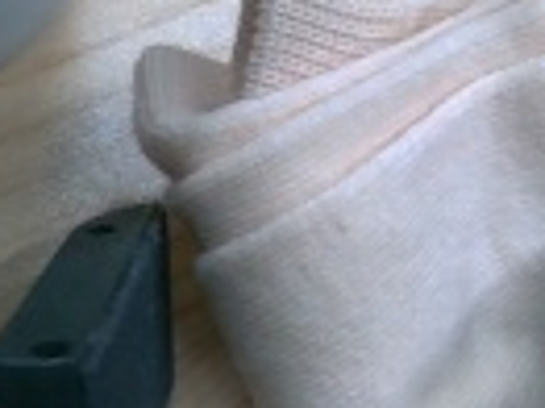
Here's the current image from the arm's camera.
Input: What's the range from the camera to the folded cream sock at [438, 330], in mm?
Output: 90 millimeters
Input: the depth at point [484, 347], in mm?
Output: 92 millimeters
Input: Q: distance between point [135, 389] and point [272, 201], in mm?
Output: 22 millimeters
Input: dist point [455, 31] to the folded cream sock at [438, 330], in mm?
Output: 31 millimeters
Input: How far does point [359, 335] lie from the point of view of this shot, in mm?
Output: 87 millimeters
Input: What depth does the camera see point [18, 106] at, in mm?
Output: 117 millimeters
